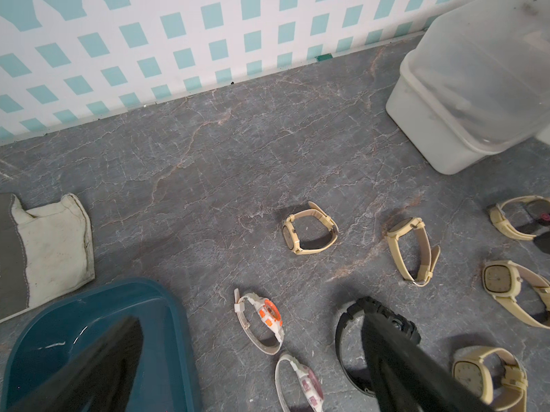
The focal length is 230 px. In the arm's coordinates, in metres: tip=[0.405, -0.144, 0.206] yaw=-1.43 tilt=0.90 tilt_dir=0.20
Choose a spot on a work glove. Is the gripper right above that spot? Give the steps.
Work glove: pixel (3, 257)
Where the gripper would land: (259, 318)
Offset right in the picture ≈ -0.351 m
Offset up in the picture ≈ 0.071 m
Picture right, in the arm's axes = (cos(yaw), sin(yaw)) = (cos(-1.43), sin(-1.43)) = (0.140, -0.990)
Picture up, in the arm's axes = (-sin(yaw), cos(yaw)) = (0.990, 0.140)
Move = offset right × picture right + offset up × picture up = -0.351 × (0.140, -0.990) + 0.071 × (0.990, 0.140) = (0.021, 0.357) m
Target = tip + move = (0.405, -0.144) + (0.021, 0.357) = (0.426, 0.213) m
Distance to move = √(0.021² + 0.357²) = 0.358 m
Lined up (within 0.02 m)? 0.358 ≥ 0.02, so no
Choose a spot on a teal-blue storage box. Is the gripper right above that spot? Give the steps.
Teal-blue storage box: pixel (57, 331)
Where the gripper would land: (259, 318)
Offset right in the picture ≈ -0.223 m
Offset up in the picture ≈ -0.011 m
Picture right, in the arm's axes = (cos(yaw), sin(yaw)) = (cos(-1.43), sin(-1.43)) = (0.140, -0.990)
Picture up, in the arm's axes = (-sin(yaw), cos(yaw)) = (0.990, 0.140)
Move = offset right × picture right + offset up × picture up = -0.223 × (0.140, -0.990) + (-0.011) × (0.990, 0.140) = (-0.042, 0.219) m
Target = tip + move = (0.405, -0.144) + (-0.042, 0.219) = (0.363, 0.075) m
Distance to move = √((-0.042)² + 0.219²) = 0.223 m
Lined up (within 0.02 m)? 0.223 ≥ 0.02, so no
